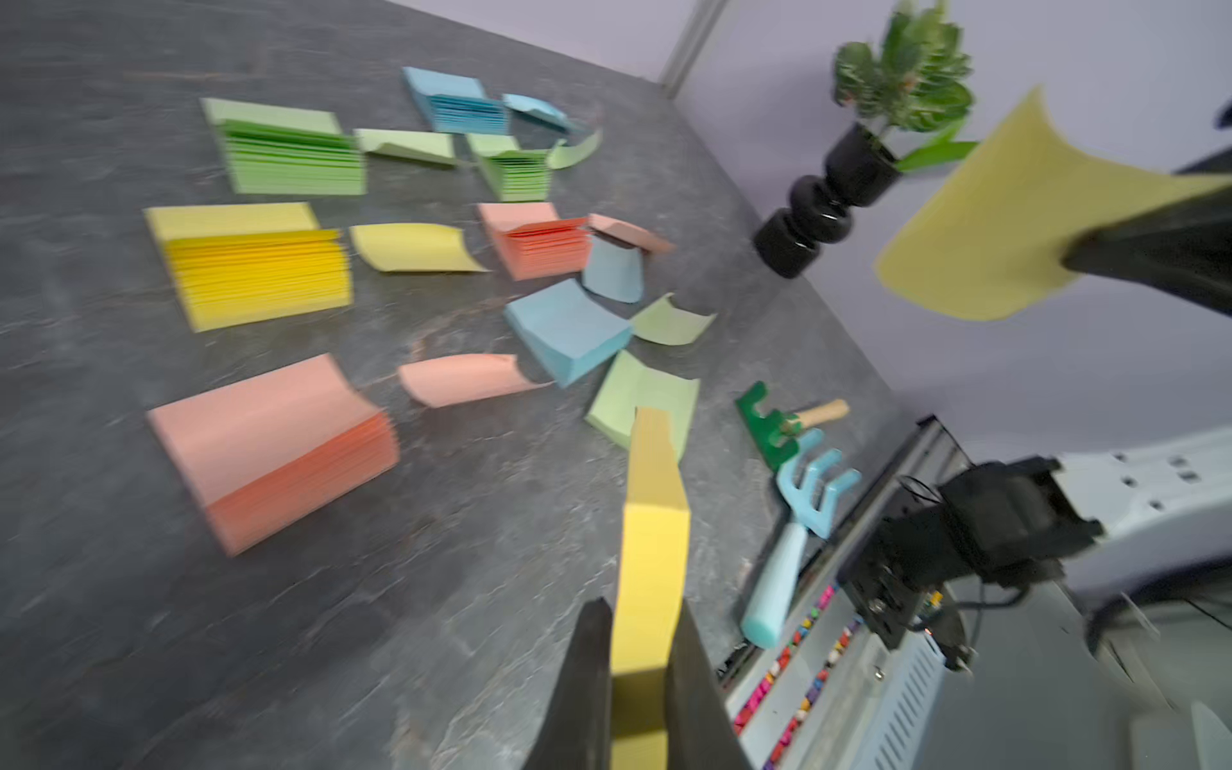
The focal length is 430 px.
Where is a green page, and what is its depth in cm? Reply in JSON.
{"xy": [635, 386], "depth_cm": 35.7}
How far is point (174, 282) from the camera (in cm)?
24.3
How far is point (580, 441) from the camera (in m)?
0.319
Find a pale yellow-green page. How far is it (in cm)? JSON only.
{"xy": [404, 247], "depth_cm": 32.3}
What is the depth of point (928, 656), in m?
0.385
